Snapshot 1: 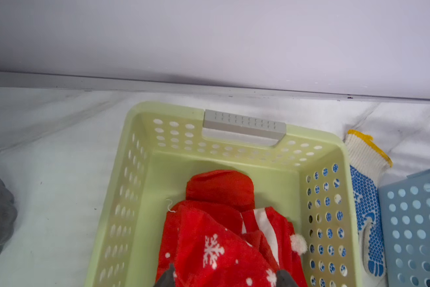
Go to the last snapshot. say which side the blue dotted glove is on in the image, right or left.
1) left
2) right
2
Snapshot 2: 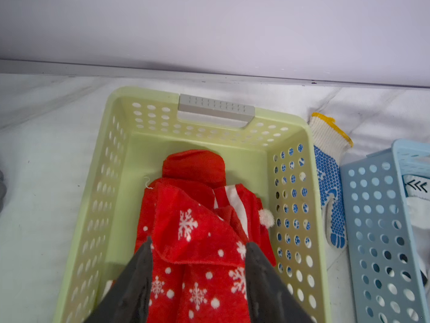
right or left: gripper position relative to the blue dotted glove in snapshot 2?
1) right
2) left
2
